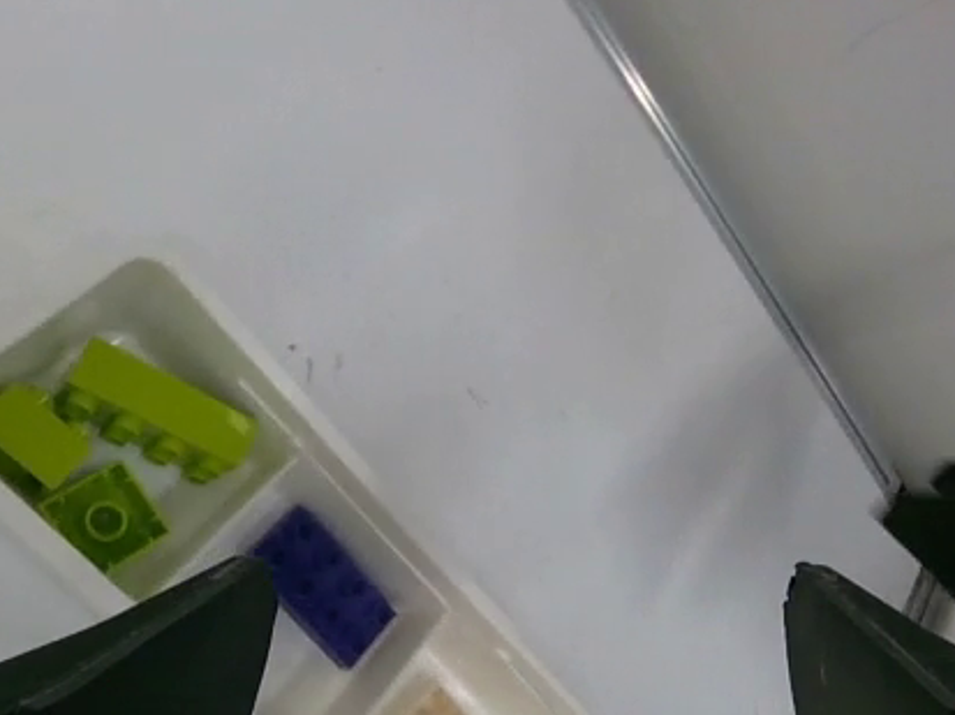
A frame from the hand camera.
teleop here, will the purple-blue lego fit between the pads at 0.7 in open?
Answer: no
the depth at the purple-blue lego? Tell me briefly.
Answer: 14 in, roughly.
